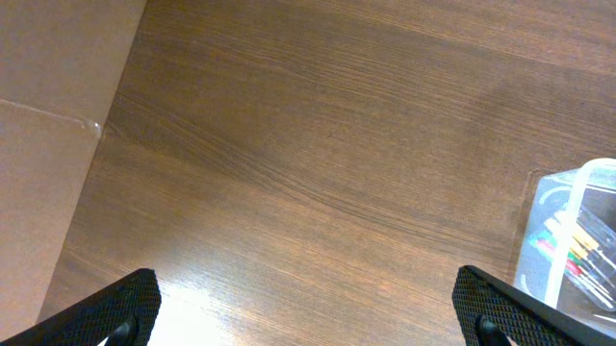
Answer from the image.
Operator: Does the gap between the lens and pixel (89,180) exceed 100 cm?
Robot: Nope.
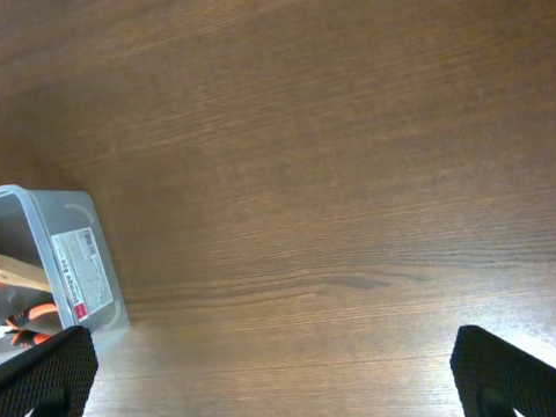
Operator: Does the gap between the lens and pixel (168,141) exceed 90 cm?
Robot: Nope.
